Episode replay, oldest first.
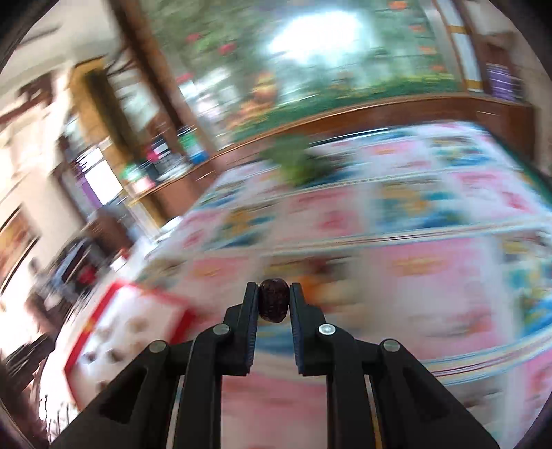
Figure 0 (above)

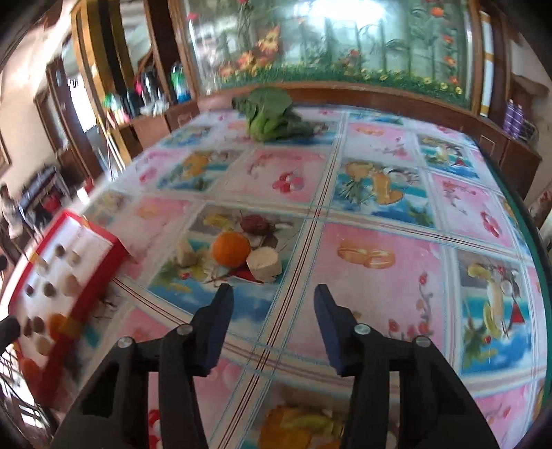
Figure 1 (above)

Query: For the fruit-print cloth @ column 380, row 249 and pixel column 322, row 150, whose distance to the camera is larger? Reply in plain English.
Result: Pixel column 322, row 150 is farther.
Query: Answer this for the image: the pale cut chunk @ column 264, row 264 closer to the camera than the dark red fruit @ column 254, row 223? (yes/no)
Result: yes
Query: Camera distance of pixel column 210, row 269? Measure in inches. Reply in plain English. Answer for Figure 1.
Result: Somewhere near 7.4 in.
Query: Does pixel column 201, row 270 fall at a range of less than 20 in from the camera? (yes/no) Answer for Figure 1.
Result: yes
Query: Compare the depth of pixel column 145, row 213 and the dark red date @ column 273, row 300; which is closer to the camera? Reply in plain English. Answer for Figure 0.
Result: The dark red date @ column 273, row 300 is nearer.
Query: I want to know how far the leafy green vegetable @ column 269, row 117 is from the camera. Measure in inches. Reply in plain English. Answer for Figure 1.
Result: Maybe 12.8 in.
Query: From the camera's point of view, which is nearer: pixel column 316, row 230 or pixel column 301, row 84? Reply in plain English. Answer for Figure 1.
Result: Going with pixel column 316, row 230.
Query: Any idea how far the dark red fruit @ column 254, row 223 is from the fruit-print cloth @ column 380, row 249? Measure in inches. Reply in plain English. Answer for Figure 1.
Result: ~4.7 in
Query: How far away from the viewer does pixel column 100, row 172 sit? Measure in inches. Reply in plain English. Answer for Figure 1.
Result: Roughly 101.4 in.
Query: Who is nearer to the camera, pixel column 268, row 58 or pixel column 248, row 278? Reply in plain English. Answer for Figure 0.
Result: Should be pixel column 248, row 278.
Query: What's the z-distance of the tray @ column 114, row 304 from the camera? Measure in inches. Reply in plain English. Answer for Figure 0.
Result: I'd estimate 13.0 in.
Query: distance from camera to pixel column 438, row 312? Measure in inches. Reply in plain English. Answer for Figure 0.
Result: Maybe 5.2 in.
